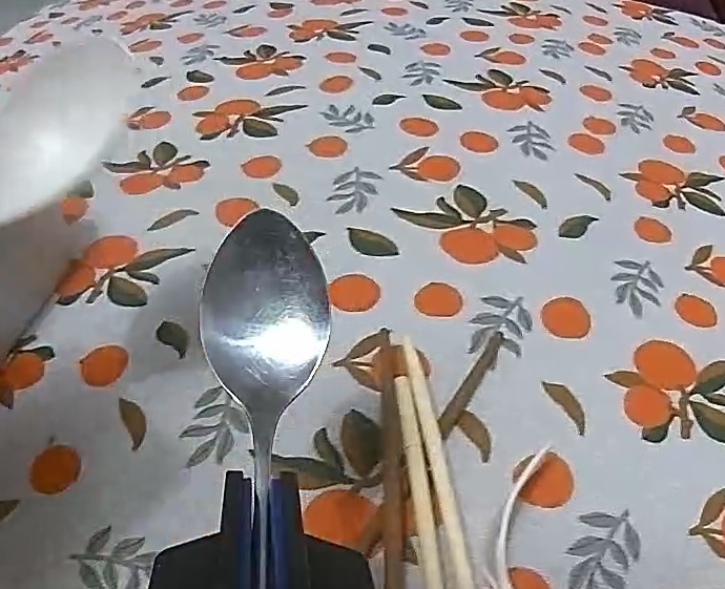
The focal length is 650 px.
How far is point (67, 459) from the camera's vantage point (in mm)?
211

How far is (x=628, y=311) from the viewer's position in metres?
0.255

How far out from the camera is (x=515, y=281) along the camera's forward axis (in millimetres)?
269

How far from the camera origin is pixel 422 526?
0.626ft

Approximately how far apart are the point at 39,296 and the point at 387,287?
0.153m

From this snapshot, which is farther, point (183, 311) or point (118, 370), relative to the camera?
point (183, 311)

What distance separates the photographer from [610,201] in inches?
12.10

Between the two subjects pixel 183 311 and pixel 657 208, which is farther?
pixel 657 208

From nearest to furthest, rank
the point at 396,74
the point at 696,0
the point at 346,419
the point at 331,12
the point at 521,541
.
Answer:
the point at 521,541 → the point at 346,419 → the point at 396,74 → the point at 331,12 → the point at 696,0

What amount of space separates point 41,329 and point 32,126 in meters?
0.114

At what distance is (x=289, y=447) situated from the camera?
0.215 meters

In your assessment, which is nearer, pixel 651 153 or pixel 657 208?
pixel 657 208

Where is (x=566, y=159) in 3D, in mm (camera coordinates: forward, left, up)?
(333, -112, 73)

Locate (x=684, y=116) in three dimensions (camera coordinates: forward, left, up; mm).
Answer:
(371, -211, 116)

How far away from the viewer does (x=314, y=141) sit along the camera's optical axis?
0.350 meters

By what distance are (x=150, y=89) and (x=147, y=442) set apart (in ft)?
0.929

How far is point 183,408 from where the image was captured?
0.227 metres

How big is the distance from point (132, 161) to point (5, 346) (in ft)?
0.475

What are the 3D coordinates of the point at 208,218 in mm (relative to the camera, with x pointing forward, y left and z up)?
(305, 73, 37)

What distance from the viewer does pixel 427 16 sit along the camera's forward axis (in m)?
0.479

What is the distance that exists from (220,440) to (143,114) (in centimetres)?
25.4

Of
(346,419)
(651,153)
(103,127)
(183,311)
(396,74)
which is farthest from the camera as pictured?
(396,74)

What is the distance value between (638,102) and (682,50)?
0.402ft
